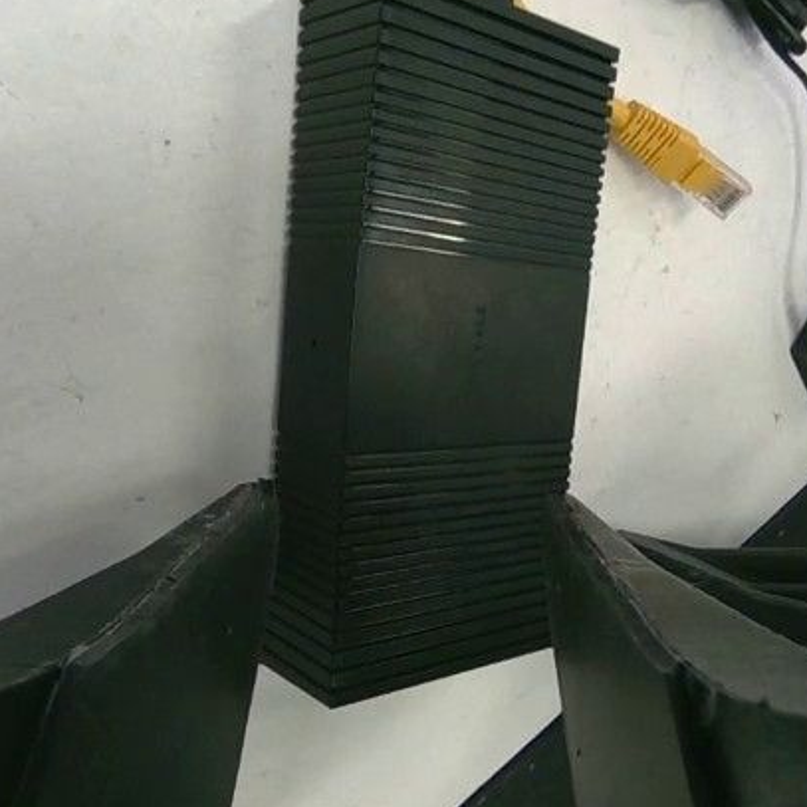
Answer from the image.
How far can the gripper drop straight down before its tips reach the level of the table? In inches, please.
1.7
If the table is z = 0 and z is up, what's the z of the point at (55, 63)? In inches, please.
0.0
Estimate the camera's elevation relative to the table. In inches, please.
6.2
